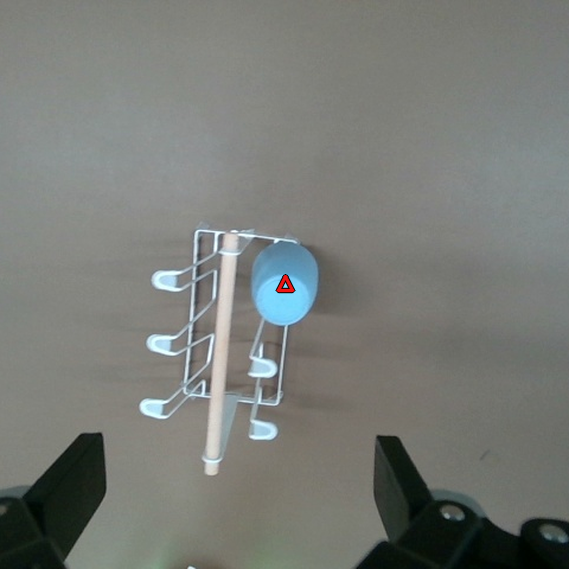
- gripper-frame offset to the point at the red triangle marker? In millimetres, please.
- Right 26 millimetres, up 43 millimetres and forward 284 millimetres
